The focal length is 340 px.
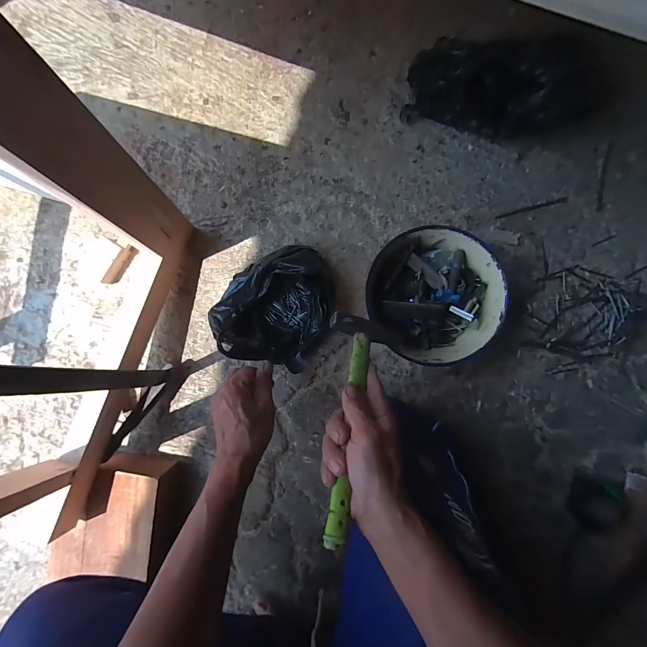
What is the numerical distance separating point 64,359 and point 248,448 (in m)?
0.41

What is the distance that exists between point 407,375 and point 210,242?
38.4 cm

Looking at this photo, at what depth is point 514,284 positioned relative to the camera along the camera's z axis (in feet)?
1.75

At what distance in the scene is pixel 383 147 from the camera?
543mm

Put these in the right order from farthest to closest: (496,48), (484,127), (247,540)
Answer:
(247,540) > (484,127) > (496,48)

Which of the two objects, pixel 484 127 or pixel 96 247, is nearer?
pixel 484 127

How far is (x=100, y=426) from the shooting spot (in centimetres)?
47.2

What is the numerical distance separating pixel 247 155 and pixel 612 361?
654mm

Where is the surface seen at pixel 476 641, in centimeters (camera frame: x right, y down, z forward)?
(12.4, 25.7, 28.2)

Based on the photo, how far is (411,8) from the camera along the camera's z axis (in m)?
0.54

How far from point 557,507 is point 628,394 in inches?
7.95

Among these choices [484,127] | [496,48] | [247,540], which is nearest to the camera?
[496,48]

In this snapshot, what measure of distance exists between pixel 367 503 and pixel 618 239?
0.54 m

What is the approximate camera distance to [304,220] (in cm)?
55.0

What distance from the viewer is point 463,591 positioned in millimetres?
294

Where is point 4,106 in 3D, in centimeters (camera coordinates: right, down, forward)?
(-22.9, -15.6, 24.1)

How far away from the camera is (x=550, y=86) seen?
44.6 cm

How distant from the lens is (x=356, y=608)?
36.6 centimetres

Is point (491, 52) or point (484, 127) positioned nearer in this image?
point (491, 52)

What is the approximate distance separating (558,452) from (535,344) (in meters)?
0.17

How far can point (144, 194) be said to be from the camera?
0.41 metres

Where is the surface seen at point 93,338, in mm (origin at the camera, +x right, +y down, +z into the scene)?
(-387, 25, 569)

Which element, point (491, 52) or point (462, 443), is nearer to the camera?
point (491, 52)
